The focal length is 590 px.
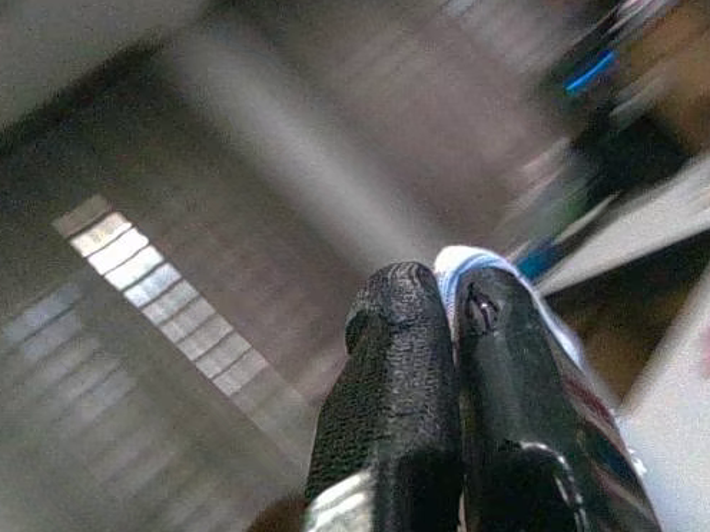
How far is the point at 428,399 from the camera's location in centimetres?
6.2

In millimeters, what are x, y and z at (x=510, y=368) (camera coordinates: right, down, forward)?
(17, 11, 64)

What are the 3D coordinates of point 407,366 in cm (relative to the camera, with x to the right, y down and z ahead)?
(0.6, 1.1, 6.6)

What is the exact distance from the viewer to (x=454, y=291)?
8.6cm

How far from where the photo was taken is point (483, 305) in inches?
2.99

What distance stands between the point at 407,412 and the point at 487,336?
1.5 cm

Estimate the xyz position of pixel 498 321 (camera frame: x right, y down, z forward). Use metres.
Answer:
(0.018, 0.007, 0.072)

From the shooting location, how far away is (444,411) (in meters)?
0.062

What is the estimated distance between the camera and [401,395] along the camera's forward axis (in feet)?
0.205

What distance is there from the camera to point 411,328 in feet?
0.239

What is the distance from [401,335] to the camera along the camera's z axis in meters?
0.071

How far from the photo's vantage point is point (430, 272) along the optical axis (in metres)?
0.091

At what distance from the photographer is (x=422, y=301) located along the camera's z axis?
0.260 feet
